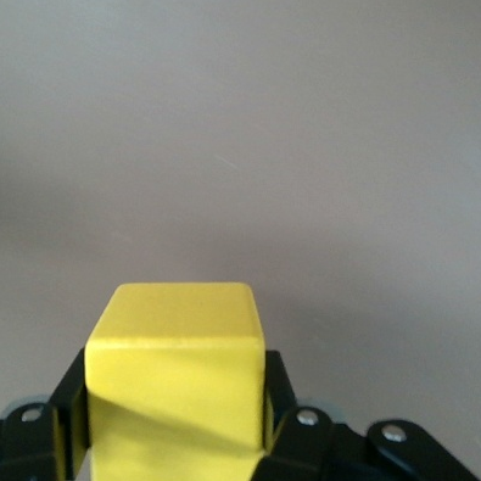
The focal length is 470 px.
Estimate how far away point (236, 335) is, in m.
0.130
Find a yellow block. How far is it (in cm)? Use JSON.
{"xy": [175, 351], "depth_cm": 12.6}
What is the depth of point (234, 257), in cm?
34.3
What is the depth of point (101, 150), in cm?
33.6
